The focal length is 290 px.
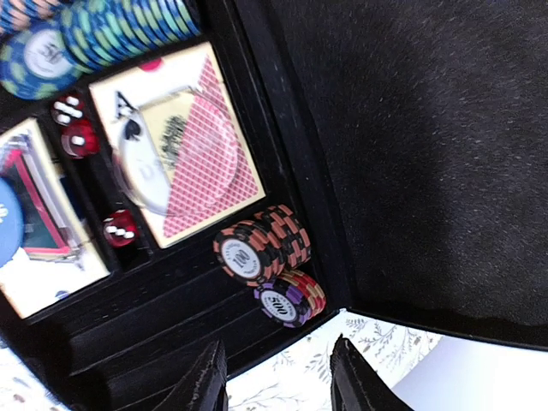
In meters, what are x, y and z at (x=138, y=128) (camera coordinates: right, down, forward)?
(-0.065, -0.036, 0.125)

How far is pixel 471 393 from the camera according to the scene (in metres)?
0.294

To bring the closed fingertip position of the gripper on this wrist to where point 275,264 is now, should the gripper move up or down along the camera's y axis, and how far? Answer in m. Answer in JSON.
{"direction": "up", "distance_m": 0.019}

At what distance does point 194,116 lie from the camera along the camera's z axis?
0.450 feet

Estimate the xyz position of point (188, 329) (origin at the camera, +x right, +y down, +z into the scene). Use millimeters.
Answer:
(-57, 82, 175)

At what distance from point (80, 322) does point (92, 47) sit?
15.6 cm

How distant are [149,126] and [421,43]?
0.415ft

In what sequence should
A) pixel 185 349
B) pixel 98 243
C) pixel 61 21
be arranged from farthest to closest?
pixel 185 349
pixel 98 243
pixel 61 21

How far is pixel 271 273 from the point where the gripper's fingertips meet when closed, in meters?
0.068

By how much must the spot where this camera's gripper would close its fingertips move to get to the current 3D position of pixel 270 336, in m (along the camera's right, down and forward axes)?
(-0.005, 0.041, 0.098)

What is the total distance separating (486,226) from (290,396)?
0.780ft

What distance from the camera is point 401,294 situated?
0.531 ft

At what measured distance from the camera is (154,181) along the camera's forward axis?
13.4cm

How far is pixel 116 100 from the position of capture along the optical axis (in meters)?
0.120

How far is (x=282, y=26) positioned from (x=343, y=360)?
149mm

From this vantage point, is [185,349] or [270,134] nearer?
[270,134]

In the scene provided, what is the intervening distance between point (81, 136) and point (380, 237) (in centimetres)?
16.6

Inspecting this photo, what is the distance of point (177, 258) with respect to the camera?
0.163 meters

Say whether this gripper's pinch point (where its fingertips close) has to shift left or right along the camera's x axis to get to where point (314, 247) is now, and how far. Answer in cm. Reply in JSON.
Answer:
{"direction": "right", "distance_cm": 2.2}

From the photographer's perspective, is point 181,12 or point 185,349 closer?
point 181,12

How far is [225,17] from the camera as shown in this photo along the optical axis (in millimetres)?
124

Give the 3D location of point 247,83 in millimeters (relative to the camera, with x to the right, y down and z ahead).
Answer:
(-14, -60, 137)

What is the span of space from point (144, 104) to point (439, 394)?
485 mm

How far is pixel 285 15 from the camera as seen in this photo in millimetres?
127

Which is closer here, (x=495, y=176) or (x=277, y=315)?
(x=495, y=176)

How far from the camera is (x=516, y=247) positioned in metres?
0.101

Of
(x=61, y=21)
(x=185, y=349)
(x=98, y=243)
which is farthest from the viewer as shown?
(x=185, y=349)
